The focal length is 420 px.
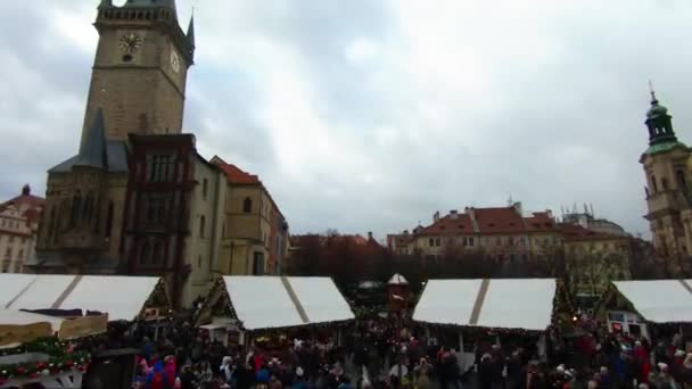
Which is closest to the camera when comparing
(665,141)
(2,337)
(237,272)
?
(2,337)

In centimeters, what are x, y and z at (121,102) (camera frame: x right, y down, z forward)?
(-2164, -882, 4019)

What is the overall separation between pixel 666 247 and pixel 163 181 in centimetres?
5095

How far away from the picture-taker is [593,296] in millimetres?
40406

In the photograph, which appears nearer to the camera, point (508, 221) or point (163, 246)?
point (163, 246)

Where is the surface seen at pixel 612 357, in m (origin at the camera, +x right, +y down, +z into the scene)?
(7.69, 4.70, 12.02)

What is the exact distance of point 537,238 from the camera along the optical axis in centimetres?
6228

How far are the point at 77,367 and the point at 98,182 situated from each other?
1134 inches

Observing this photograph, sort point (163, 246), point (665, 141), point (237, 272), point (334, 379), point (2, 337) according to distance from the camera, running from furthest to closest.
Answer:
point (665, 141) → point (237, 272) → point (163, 246) → point (334, 379) → point (2, 337)

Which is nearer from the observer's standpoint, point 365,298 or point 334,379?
point 334,379

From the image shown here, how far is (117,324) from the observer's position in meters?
18.0

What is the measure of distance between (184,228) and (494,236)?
46.3 metres

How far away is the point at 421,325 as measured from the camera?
17.7 meters

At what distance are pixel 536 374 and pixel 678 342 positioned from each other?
9563 mm

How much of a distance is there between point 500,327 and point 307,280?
8.79 m

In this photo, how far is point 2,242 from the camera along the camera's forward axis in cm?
6225

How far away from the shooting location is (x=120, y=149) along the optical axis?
37.4 meters

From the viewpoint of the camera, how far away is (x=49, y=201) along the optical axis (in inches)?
1350

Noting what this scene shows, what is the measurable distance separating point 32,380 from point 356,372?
1037cm

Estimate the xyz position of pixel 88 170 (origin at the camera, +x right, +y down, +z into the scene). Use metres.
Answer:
(-20.59, -1.95, 33.34)

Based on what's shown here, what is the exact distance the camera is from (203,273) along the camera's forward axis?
36.4 m

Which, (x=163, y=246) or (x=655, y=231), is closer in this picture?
(x=163, y=246)

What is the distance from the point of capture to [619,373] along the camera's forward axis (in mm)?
11914
